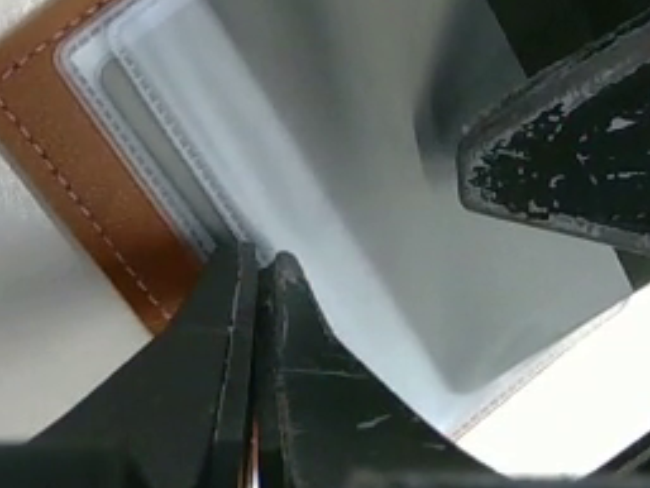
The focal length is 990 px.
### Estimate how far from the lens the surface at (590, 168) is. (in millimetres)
134

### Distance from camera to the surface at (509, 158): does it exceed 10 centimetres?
Yes

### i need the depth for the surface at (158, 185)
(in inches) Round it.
6

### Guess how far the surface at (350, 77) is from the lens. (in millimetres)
150

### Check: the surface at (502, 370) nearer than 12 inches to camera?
Yes

